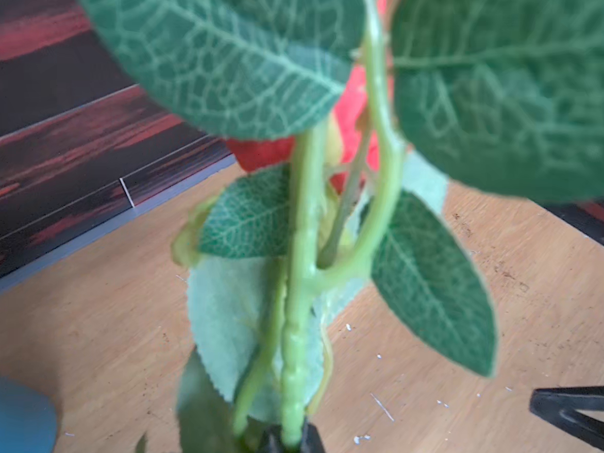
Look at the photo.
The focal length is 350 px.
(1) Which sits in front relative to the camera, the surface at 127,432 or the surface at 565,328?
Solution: The surface at 127,432
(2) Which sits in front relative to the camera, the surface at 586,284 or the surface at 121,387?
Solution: The surface at 121,387
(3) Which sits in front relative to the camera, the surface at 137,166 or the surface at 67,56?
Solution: The surface at 67,56
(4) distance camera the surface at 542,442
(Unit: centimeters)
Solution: About 34.8 centimetres
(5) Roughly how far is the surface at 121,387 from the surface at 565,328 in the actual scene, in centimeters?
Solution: About 51.1 centimetres
